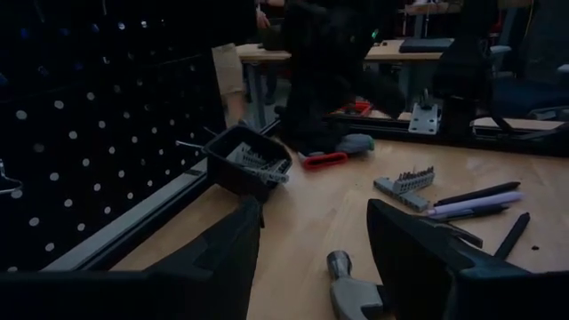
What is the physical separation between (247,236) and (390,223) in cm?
4.2

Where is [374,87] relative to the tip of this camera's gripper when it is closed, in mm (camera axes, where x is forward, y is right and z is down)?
(171, 76, -93)

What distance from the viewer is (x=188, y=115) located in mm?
443

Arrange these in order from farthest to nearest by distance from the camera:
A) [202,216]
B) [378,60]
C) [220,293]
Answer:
[378,60] → [202,216] → [220,293]

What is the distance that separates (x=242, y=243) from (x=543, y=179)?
1.739 ft

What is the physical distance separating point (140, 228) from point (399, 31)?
8.495 ft

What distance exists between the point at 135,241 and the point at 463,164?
0.514m

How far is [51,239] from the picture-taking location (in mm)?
289

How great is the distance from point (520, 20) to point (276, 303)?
8.578 ft

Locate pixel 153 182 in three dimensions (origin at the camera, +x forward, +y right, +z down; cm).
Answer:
(39.7, -18.4, 2.7)

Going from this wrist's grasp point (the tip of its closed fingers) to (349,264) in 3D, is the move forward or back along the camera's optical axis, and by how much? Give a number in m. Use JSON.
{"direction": "forward", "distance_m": 0.185}

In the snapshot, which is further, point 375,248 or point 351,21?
point 351,21

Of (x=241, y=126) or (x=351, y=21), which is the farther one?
(x=241, y=126)

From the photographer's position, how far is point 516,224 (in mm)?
339

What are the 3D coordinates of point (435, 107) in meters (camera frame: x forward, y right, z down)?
(0.633, 0.329, -0.123)

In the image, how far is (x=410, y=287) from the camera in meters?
0.076

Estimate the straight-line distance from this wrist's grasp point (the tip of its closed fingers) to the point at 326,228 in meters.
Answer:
0.271

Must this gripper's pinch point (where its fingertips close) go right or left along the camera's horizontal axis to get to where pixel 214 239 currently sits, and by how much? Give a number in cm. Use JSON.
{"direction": "left", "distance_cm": 2.8}

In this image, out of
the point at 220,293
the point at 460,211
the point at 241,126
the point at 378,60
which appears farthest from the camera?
the point at 378,60

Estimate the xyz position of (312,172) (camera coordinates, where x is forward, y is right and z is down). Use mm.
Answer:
(499, 45, 17)

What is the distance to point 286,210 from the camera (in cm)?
41.1

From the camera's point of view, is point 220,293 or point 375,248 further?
point 375,248

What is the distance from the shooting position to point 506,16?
2.057 metres

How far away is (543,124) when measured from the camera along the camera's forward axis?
56.6cm

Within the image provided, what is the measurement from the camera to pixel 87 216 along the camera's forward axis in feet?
1.049

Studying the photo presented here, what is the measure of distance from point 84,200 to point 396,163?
1.509 ft

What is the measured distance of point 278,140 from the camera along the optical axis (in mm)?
629
